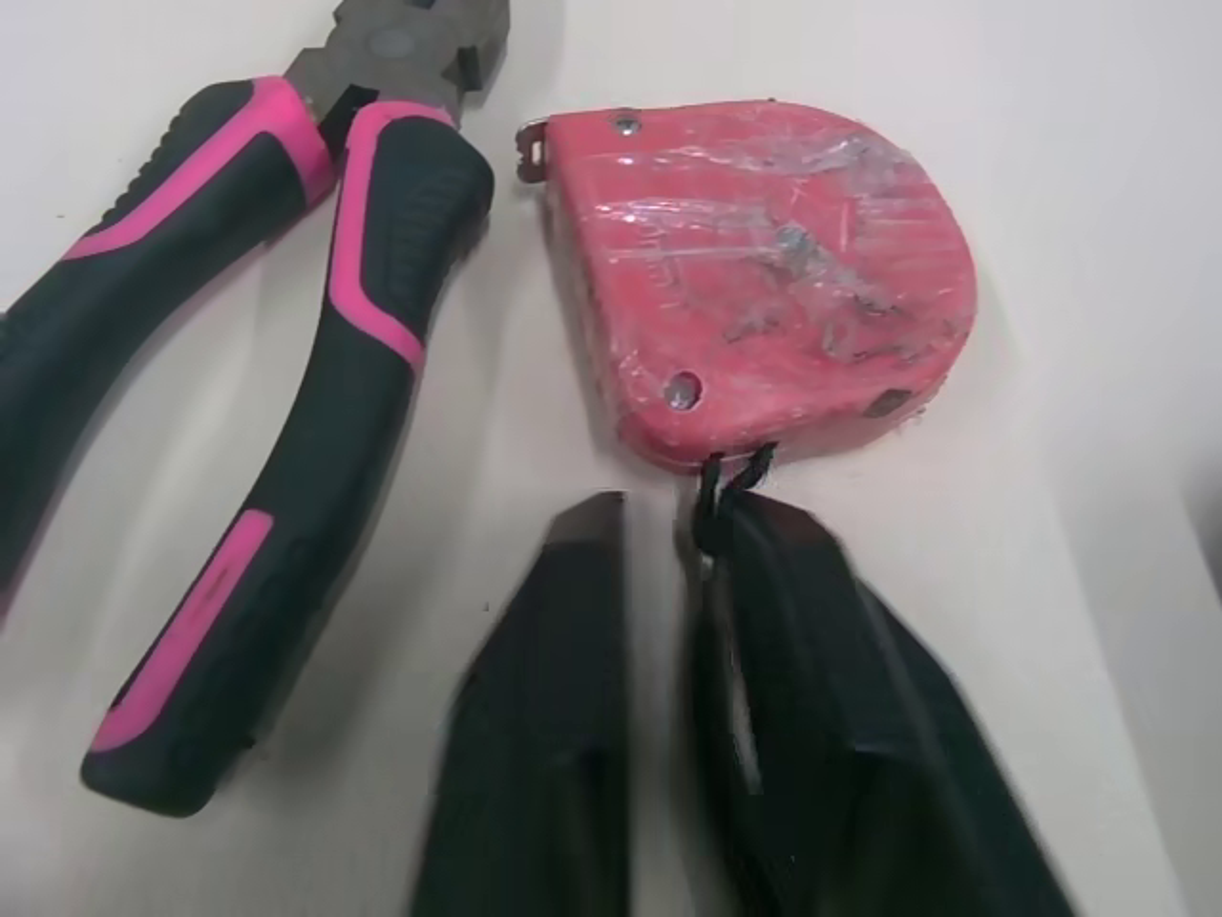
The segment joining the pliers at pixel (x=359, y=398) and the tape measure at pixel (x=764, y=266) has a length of 2.2 in.
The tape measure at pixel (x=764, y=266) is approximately 2.2 in in width.
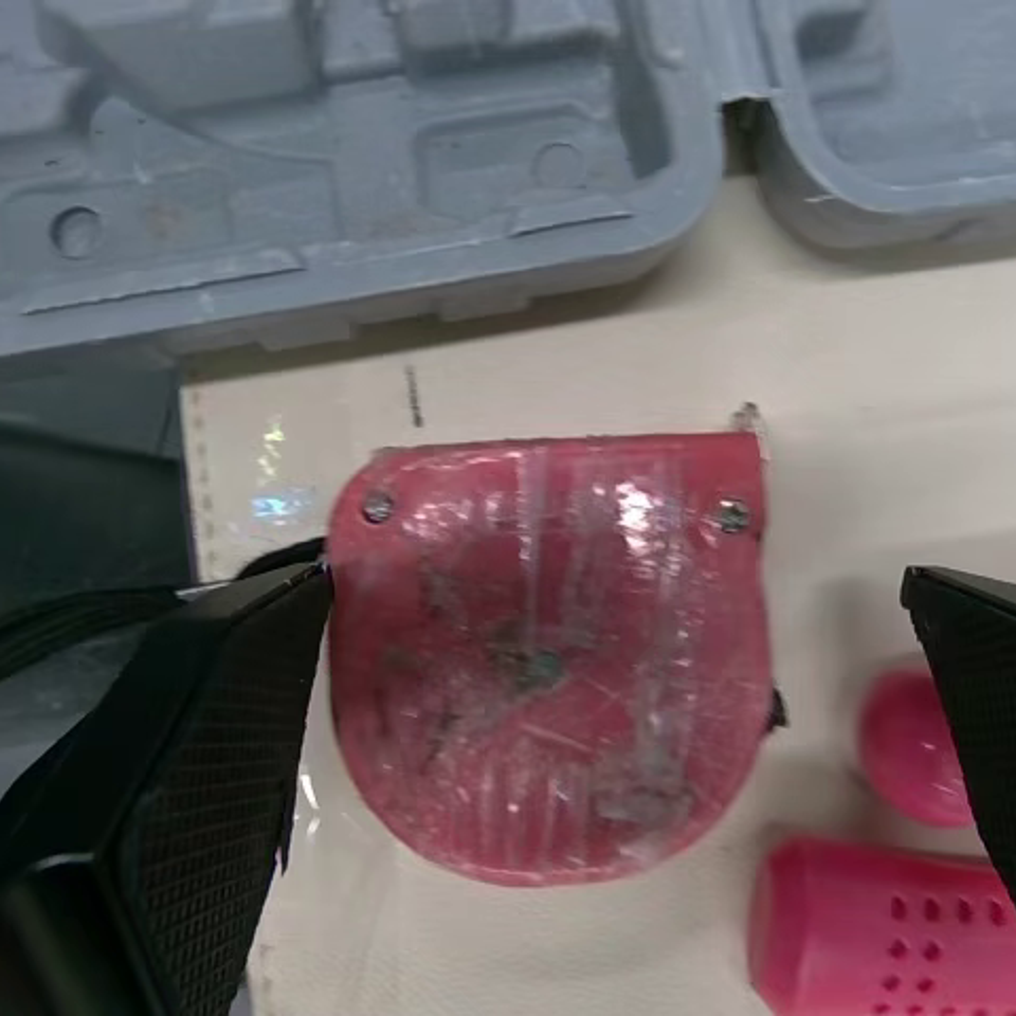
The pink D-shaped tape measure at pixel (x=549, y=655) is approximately 2.1 in in width.
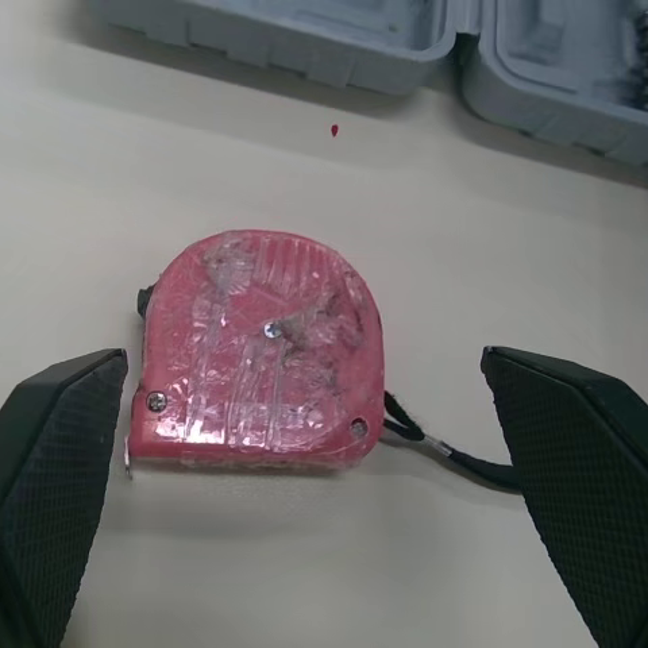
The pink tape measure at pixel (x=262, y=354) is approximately 2.1 in in width.
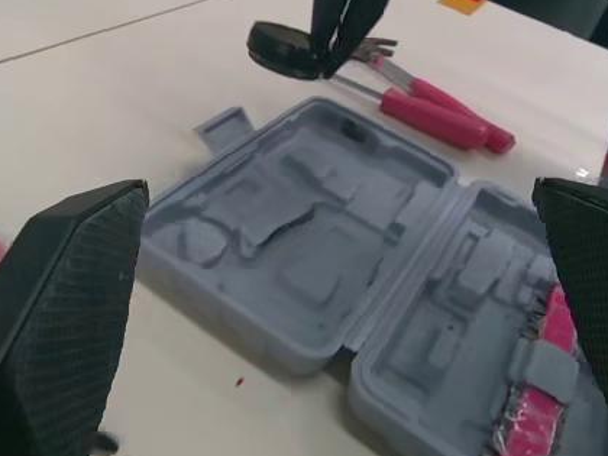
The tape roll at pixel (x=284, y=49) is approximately 1.1 in in width.
